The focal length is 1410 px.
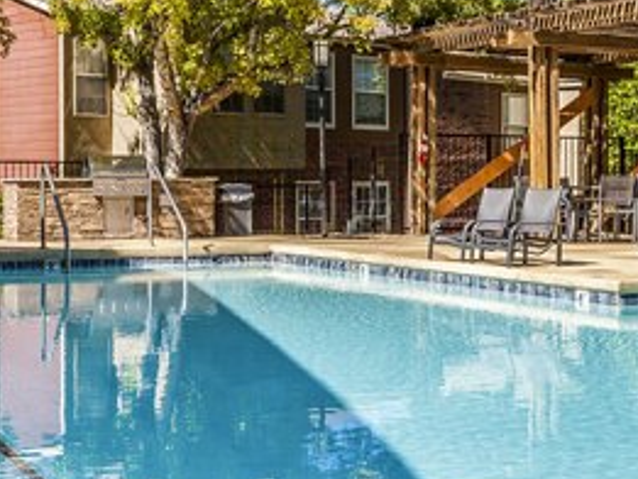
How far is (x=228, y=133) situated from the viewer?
2308 cm

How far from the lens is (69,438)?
6.26m

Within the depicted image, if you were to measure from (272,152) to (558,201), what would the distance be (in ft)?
36.4

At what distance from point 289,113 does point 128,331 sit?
13933mm

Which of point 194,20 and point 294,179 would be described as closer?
point 194,20

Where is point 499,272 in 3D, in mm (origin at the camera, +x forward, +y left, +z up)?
(12546, -1609, -294)

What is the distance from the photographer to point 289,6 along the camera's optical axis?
17.4 m

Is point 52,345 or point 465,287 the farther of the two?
point 465,287

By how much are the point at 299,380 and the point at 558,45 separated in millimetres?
10481

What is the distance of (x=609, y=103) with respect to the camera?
86.2 feet

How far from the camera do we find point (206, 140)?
2279 cm

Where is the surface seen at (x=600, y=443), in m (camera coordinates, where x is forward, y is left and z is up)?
(6.30, -1.26, -0.91)

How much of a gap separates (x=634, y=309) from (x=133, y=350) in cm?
428

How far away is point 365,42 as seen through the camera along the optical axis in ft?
65.6

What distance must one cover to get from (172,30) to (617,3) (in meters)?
5.88

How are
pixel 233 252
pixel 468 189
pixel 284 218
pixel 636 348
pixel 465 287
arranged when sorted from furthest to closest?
pixel 284 218 > pixel 468 189 > pixel 233 252 > pixel 465 287 > pixel 636 348

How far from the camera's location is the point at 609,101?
26.3 metres

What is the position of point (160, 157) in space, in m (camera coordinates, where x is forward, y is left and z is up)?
(19.95, 2.26, 1.16)

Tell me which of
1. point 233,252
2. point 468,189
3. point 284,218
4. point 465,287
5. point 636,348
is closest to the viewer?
point 636,348

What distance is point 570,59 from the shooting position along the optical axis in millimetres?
20726

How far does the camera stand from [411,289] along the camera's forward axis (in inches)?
539

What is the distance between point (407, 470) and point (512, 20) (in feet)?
39.3

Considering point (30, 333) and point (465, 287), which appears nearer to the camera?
point (30, 333)
